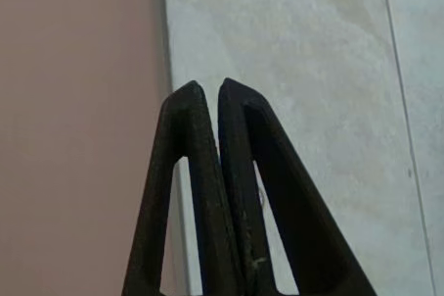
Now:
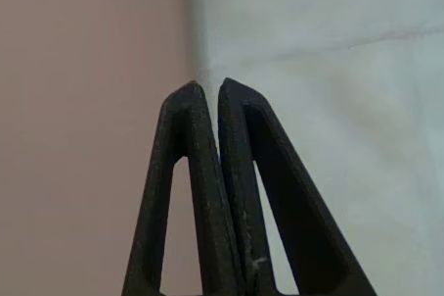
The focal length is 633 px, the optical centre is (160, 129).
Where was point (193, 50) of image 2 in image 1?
out of view
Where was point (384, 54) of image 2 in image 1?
out of view
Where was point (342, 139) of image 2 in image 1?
out of view
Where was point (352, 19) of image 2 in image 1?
out of view
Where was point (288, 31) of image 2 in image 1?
out of view
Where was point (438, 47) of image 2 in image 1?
out of view
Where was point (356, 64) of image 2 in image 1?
out of view
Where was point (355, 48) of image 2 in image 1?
out of view
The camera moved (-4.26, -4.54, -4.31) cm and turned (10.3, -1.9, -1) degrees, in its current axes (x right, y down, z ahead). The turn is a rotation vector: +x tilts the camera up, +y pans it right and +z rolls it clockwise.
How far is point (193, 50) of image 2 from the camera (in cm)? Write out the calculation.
Match in image 1: out of view, so can't triangulate
Estimated depth ≈ 104.0 cm
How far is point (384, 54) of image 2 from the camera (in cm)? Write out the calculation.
Match in image 1: out of view, so can't triangulate
Estimated depth ≈ 101.7 cm
